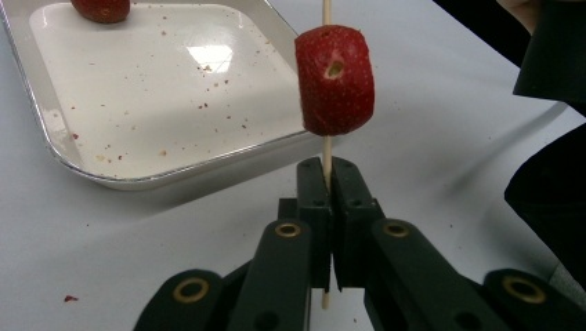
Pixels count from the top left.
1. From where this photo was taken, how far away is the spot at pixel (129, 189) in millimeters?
118
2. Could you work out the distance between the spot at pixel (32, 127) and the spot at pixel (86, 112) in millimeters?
21
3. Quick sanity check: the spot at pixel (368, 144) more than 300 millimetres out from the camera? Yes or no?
no
